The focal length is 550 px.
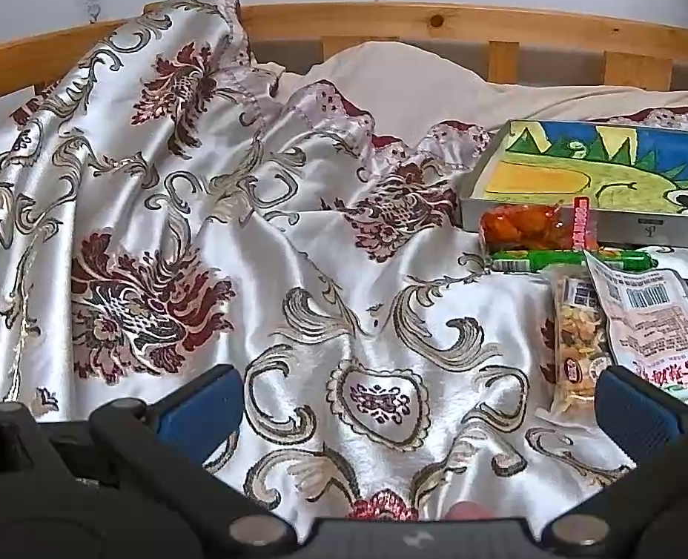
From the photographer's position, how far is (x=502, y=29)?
2.457 ft

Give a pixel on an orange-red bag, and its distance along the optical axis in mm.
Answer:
(523, 227), 457 mm

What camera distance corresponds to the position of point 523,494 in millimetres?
242

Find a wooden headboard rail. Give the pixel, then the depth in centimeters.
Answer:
(491,22), 74.8 centimeters

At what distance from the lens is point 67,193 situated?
1.096ft

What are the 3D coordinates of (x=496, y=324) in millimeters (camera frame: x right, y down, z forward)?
(102, 31, 361)

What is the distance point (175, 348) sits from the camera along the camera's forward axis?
13.15 inches

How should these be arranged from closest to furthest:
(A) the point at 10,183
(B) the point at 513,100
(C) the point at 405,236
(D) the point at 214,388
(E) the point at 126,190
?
(D) the point at 214,388
(A) the point at 10,183
(E) the point at 126,190
(C) the point at 405,236
(B) the point at 513,100

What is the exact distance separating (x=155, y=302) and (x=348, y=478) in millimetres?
205

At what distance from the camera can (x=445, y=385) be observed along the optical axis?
32.0 cm

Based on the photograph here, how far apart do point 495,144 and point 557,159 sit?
82 mm

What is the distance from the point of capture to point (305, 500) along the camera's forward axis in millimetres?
247

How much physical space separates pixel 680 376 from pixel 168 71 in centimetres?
57.3

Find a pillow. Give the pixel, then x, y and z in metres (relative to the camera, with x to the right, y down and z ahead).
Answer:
[408,79], at (0.086, -0.281, 0.737)

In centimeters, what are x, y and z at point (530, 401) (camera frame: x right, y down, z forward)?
(10.6, 7.2, 30.0)

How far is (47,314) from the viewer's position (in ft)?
0.80

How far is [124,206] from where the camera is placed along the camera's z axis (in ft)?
1.37

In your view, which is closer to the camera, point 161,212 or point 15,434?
point 15,434

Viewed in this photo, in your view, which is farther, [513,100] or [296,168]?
[513,100]

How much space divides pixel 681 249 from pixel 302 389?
35.6cm
